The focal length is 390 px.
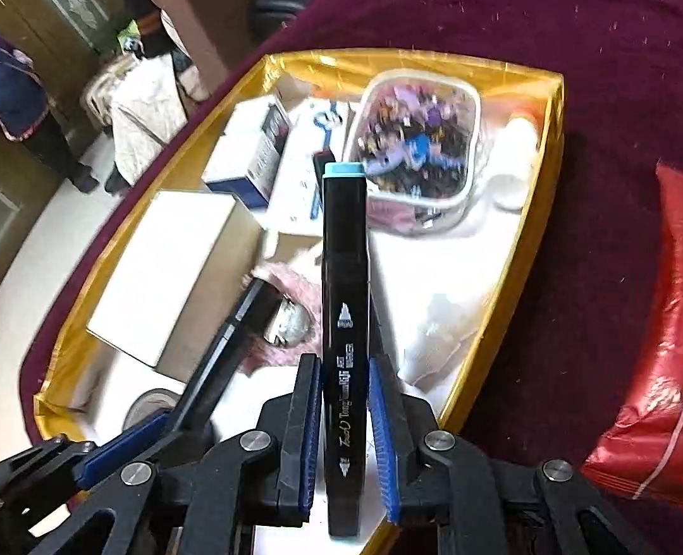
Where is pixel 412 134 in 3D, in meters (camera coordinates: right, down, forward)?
(0.037, -0.075, 0.191)

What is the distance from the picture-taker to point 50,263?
1797mm

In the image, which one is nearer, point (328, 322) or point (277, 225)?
point (328, 322)

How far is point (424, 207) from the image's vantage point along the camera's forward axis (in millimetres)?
176

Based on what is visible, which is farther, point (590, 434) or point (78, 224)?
point (78, 224)

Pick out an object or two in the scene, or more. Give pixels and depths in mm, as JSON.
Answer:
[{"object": "light-blue cap", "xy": [344, 170], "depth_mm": 108}]

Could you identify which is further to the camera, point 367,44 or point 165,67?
point 165,67

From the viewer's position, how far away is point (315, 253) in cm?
20.7

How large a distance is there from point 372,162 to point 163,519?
174 mm

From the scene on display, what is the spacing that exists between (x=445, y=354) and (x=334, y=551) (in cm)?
10.0

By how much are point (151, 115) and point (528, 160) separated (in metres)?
1.70

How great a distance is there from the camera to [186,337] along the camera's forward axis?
0.18 meters

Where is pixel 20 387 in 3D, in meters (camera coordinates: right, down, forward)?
(-0.306, 0.109, 0.266)

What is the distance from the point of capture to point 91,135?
92.38 inches

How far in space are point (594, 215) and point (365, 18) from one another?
0.30 meters

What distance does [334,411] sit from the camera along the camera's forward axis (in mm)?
116

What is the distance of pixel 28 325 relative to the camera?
1620 millimetres

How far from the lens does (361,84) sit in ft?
0.80
